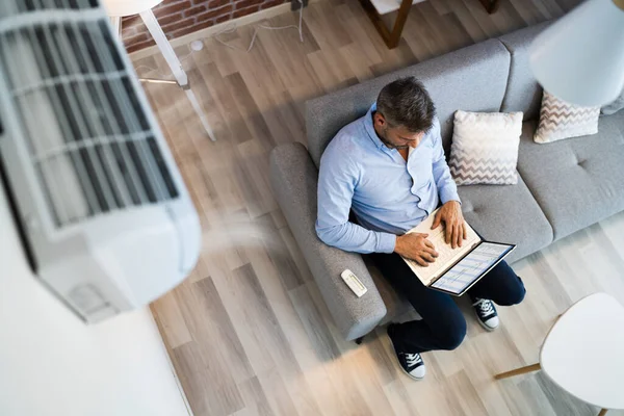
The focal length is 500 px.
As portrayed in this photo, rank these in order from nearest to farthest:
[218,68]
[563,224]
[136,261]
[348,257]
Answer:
[136,261] < [348,257] < [563,224] < [218,68]

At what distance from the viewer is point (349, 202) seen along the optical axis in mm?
1700

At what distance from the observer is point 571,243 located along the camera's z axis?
241 cm

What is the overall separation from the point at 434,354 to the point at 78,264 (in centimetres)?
193

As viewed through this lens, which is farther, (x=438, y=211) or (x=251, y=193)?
(x=251, y=193)

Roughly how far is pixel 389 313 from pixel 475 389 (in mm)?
594

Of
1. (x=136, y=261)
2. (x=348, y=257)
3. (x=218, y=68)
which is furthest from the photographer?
(x=218, y=68)

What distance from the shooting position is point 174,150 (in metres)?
2.36

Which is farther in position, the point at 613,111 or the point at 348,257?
the point at 613,111

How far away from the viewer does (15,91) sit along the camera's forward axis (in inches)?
19.8

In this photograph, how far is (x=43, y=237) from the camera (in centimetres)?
47

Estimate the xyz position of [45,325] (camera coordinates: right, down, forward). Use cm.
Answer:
(-32, 14, 60)

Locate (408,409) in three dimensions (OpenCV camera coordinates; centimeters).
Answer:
(40, 83, 205)

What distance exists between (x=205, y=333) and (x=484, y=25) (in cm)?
229

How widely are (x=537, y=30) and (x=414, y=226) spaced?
103 cm

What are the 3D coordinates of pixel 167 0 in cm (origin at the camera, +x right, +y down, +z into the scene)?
(-65, -94, 226)

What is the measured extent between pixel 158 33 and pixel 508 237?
1515 millimetres

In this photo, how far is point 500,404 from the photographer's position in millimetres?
2096

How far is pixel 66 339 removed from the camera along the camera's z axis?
26.2 inches

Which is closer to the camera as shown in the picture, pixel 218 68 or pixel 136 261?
pixel 136 261

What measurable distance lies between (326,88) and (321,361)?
1357mm

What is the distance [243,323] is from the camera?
2.10m

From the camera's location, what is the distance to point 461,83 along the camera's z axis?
196 centimetres
